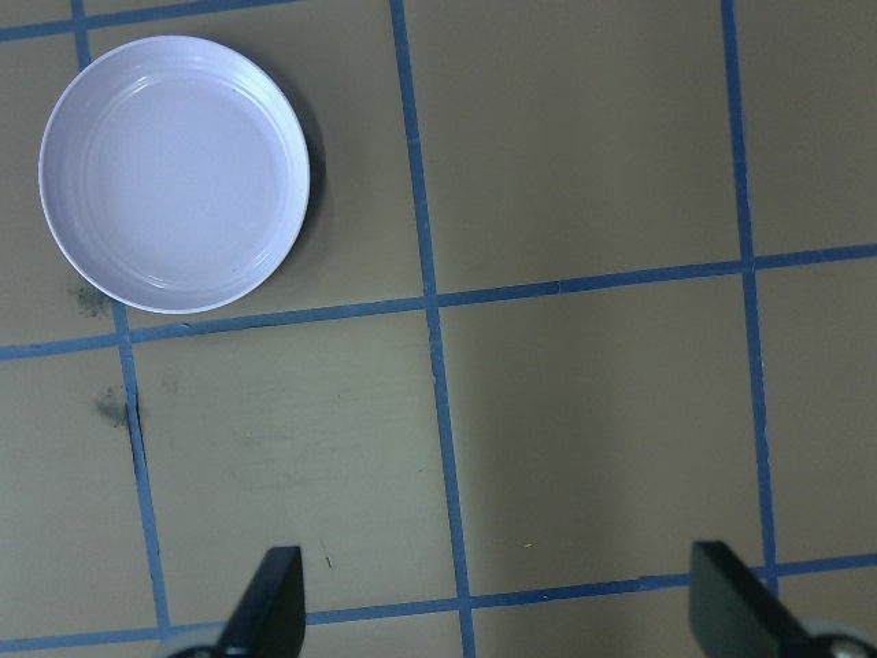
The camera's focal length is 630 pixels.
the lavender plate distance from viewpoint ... 19 inches
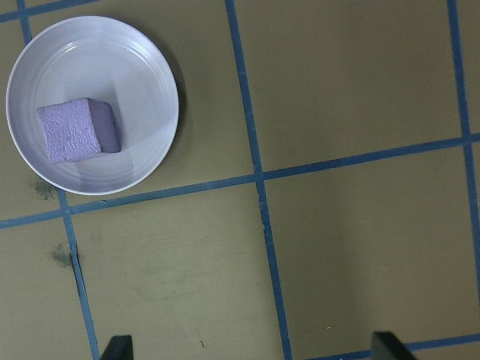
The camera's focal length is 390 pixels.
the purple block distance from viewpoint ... 16 inches
